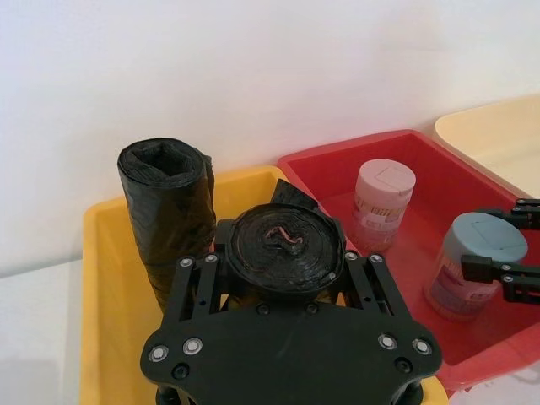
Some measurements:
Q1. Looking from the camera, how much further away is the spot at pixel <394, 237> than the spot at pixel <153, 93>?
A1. Around 7.5 cm.

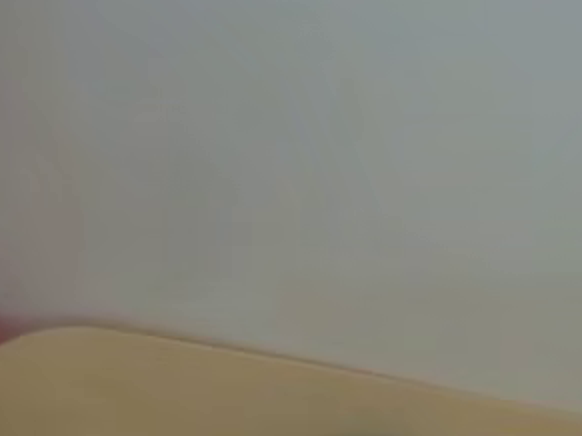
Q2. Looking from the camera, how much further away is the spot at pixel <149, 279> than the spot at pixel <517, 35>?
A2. Around 7.6 cm.

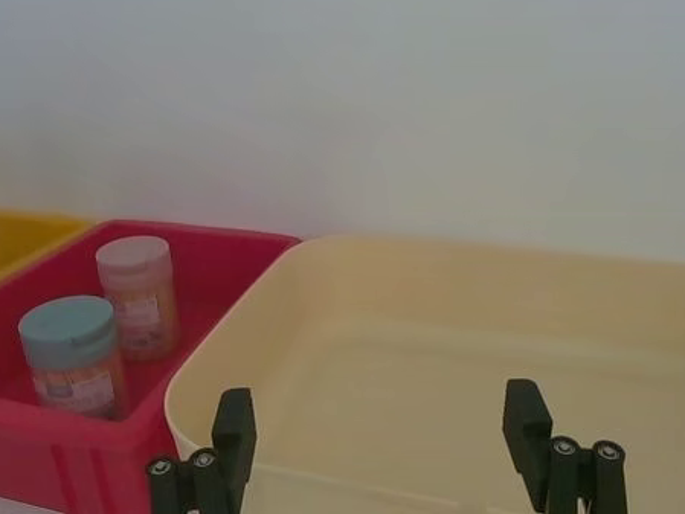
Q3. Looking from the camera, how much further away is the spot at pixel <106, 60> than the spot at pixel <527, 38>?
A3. Around 9.6 cm.

